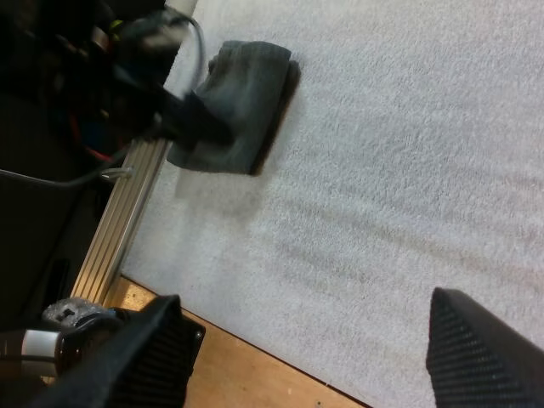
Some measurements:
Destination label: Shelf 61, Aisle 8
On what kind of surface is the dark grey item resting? A whitish, fabric-covered surface
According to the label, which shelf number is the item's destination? Shelf 61
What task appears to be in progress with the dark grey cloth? Folding it
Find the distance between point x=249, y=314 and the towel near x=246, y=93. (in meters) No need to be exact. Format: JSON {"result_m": 0.22}
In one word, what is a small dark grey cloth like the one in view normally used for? Wiping
